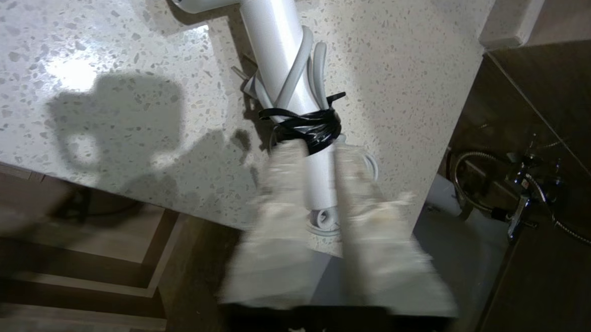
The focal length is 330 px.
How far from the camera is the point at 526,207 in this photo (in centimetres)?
65.4

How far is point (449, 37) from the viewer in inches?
13.68

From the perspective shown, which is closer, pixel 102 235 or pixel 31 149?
pixel 31 149

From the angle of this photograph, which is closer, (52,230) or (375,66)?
(375,66)

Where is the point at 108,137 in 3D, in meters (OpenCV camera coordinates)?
(-0.120, -0.018, 0.205)

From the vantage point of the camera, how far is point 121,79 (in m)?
0.202

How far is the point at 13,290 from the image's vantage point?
1.821ft

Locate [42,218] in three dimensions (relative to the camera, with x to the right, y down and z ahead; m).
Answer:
(-0.541, 0.113, 0.675)

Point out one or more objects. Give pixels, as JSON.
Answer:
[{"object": "black strap", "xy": [305, 123]}]

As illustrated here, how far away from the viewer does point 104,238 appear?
74.4cm

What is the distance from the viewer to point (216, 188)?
0.248 metres

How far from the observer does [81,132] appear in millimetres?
197

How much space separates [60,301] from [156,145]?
1.838 ft

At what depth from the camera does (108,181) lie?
0.683ft

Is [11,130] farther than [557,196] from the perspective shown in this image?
No

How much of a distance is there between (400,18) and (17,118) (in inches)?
12.06

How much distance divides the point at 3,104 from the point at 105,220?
2.128ft

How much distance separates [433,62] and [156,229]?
71.7 cm
